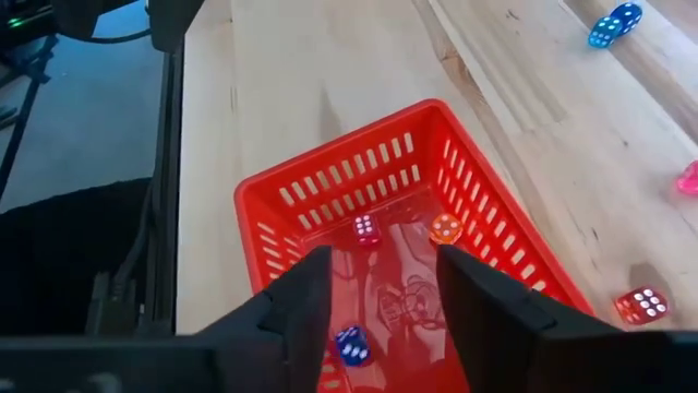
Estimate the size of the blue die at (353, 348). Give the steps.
Physical size ≈ 1.8 cm
Edge pixels: (347, 329), (359, 365)
Apparent size = √((359 − 347)² + (365 − 329)²) = 38 px
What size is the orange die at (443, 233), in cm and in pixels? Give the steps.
Physical size ≈ 1.6 cm
Edge pixels: (439, 243), (452, 216)
Apparent size = √((452 − 439)² + (243 − 216)²) = 30 px
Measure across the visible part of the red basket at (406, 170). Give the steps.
Physical size ≈ 12.2 cm
Edge pixels: (327, 143), (456, 355)
Apparent size = √((456 − 327)² + (355 − 143)²) = 248 px
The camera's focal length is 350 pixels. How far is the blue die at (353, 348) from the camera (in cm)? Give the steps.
Depth = focal length × physical size ÷ apparent size = 350 × 1.8 ÷ 38 = 16.6 cm
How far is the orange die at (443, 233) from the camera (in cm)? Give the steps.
Depth = focal length × physical size ÷ apparent size = 350 × 1.6 ÷ 30 = 18.7 cm
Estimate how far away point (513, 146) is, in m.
0.219
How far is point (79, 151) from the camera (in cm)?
155.7
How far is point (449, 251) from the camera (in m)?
0.097
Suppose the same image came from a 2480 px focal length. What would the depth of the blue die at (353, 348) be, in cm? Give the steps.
Depth = focal length × physical size ÷ apparent size = 2480 × 1.8 ÷ 38 = 117.5 cm
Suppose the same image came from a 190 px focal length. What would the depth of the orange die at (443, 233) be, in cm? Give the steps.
Depth = focal length × physical size ÷ apparent size = 190 × 1.6 ÷ 30 = 10.1 cm
